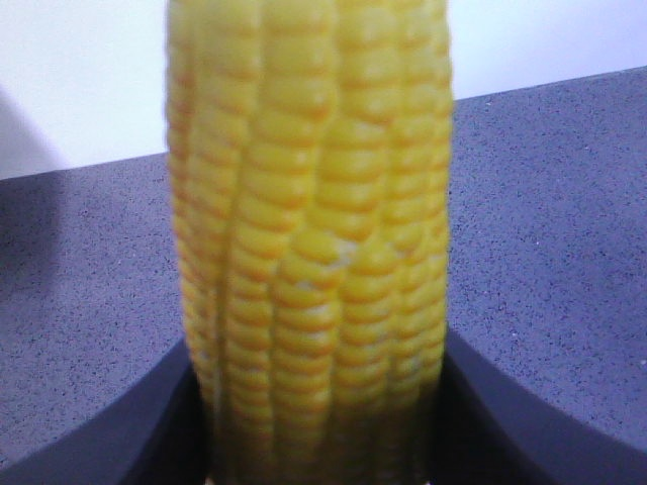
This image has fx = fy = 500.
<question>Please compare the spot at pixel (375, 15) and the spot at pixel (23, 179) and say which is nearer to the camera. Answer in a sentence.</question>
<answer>That would be the spot at pixel (375, 15).</answer>
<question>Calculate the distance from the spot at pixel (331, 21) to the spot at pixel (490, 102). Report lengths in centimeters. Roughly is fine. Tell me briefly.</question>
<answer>About 49 cm apart.</answer>
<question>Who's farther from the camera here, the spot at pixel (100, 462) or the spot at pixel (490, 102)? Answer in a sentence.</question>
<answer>I'd go with the spot at pixel (490, 102).</answer>
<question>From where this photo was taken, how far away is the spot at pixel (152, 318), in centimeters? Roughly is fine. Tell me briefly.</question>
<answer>Looks like 46 cm.</answer>
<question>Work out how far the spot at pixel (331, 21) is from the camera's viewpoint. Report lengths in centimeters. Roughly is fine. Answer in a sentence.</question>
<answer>It's roughly 7 cm from the lens.</answer>
